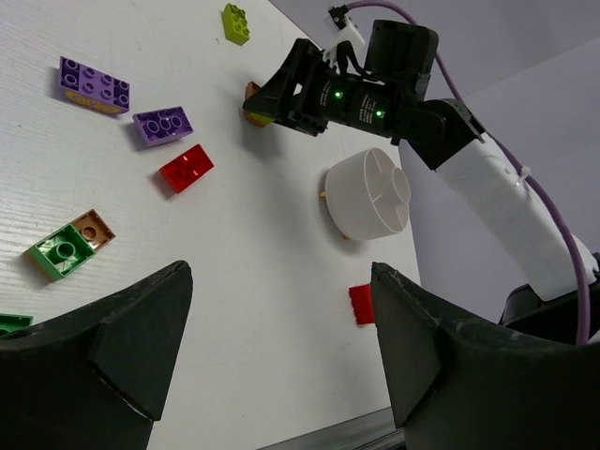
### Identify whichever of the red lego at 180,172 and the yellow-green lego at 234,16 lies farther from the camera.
the yellow-green lego

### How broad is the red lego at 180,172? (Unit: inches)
around 1.2in

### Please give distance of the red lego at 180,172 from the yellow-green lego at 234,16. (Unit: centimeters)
around 28.7cm

